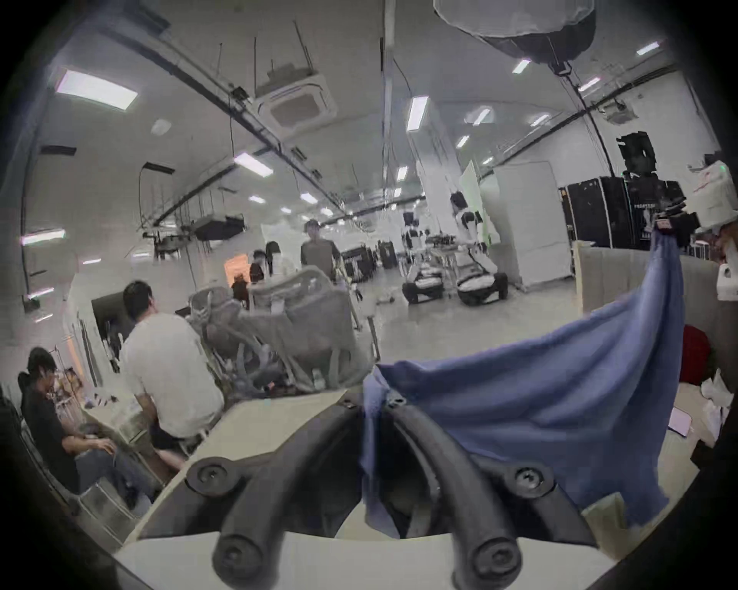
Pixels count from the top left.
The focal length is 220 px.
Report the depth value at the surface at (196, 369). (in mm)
863 mm
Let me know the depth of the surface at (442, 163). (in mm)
4736 mm
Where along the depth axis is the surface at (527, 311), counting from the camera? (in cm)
201.9 cm
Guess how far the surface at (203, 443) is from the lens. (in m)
0.647 m
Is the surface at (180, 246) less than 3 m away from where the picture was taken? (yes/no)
no
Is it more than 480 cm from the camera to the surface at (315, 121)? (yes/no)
no
